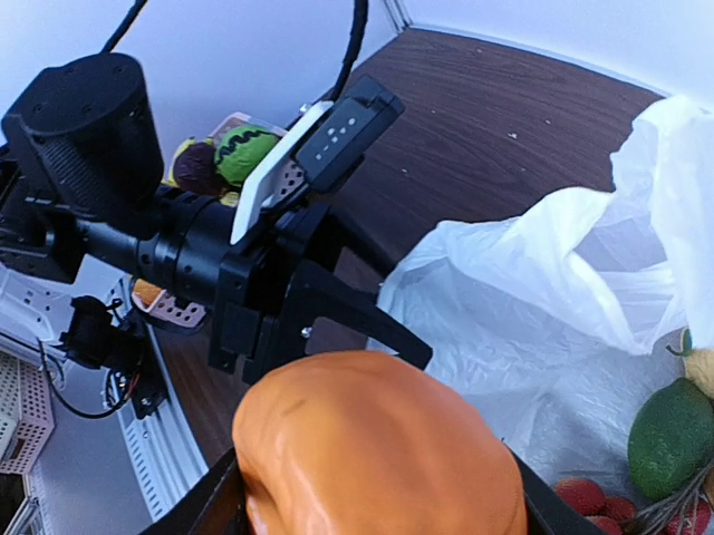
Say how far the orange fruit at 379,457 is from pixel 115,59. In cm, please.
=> Approximately 18.2 cm.
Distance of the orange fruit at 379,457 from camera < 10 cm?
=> Yep.
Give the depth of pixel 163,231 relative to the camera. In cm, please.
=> Approximately 17.3 cm.
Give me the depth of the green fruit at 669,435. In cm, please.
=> Approximately 17.4 cm.
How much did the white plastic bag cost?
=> The photo doesn't show what the bag cost, so I can't tell.
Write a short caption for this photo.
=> A black robot arm reaches over a dark wooden table with a white plastic bag and colorful produce-like items.
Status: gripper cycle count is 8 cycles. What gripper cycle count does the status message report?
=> 8 cycles
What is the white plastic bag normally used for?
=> It is normally used for holding and carrying things such as groceries.
